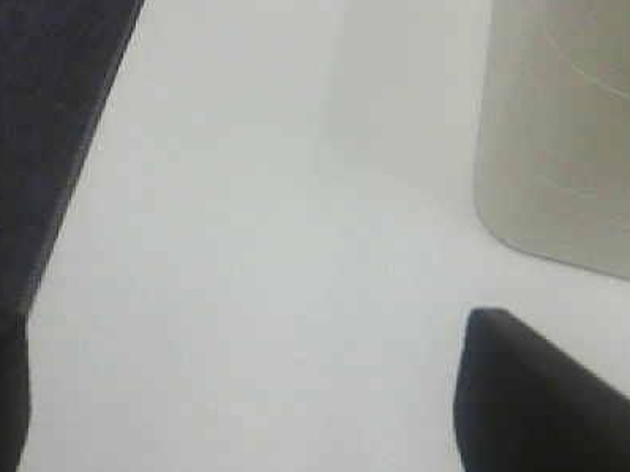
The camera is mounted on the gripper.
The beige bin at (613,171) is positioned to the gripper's right.
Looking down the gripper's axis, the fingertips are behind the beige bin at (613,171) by 192 mm.
